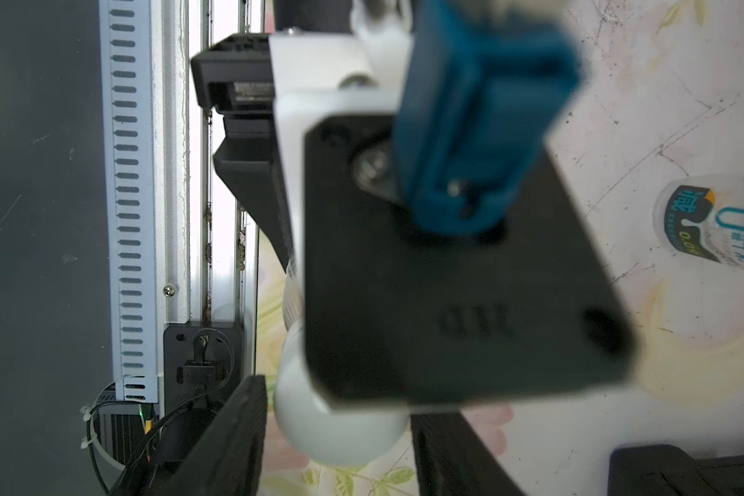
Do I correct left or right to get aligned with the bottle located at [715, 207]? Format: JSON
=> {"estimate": "right"}
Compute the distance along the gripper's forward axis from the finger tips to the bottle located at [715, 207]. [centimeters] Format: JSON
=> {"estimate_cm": 16.5}
